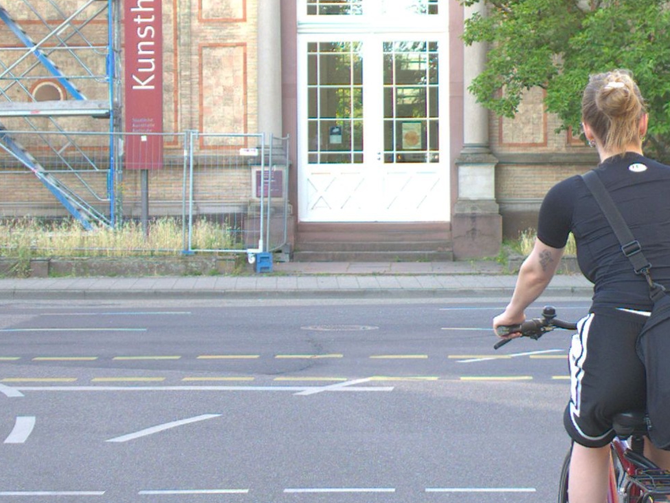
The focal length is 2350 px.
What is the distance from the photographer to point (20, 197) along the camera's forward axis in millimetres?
41037

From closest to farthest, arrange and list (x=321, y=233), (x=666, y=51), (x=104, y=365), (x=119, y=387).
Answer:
(x=119, y=387), (x=104, y=365), (x=666, y=51), (x=321, y=233)

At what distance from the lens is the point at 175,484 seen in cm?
1205

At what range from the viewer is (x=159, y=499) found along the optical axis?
1144cm

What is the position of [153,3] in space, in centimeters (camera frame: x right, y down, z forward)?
(-288, -392, 3748)

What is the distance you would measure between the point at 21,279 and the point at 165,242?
2404mm

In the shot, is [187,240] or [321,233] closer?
[187,240]

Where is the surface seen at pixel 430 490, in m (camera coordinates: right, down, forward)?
(0.48, 1.18, 11.73)

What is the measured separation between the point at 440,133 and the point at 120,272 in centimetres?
731

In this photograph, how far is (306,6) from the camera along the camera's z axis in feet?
134

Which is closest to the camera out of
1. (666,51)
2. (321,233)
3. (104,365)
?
(104,365)

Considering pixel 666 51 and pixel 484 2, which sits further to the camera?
pixel 484 2

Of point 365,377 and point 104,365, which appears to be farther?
point 104,365

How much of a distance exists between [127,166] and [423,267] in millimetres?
6181

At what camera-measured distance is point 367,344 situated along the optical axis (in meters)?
21.6

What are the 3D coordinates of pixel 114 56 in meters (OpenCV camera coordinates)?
(-3.82, -3.36, 40.92)

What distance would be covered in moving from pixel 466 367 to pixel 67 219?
73.1ft

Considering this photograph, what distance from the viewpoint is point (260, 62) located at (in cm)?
4087

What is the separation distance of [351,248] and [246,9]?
179 inches

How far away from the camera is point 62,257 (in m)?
36.6

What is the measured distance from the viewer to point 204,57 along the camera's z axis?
40.8m

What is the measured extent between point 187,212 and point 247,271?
4.49 metres

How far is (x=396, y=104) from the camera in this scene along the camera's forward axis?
41.1 m
